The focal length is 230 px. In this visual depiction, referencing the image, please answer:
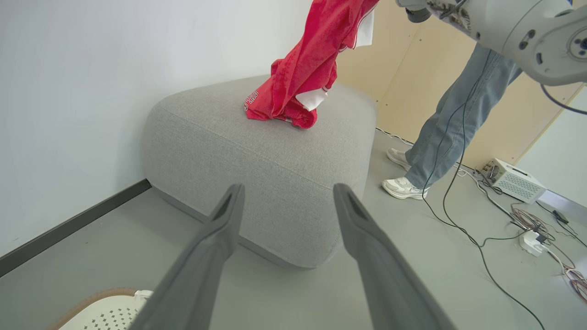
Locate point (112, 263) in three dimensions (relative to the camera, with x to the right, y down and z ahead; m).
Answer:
(-0.405, 0.237, 0.484)

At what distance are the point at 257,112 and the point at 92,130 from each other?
351 mm

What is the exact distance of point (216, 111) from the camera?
508 millimetres

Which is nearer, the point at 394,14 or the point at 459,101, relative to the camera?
the point at 459,101

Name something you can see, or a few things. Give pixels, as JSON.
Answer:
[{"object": "clothing", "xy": [316, 55]}]

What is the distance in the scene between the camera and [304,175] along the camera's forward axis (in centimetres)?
44.2

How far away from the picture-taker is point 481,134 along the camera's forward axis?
1494 millimetres

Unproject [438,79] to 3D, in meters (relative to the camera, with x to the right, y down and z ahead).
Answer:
(0.966, -0.520, 1.450)

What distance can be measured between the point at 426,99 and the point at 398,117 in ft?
0.709

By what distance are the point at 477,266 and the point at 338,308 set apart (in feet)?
2.130

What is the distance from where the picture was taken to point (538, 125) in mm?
1371

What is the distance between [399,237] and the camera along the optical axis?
835 mm

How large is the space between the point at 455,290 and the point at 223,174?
0.818 metres

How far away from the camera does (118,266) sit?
1.592 feet

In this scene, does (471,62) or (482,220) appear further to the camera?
(482,220)

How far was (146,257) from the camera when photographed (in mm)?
520

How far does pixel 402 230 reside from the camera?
2.871ft
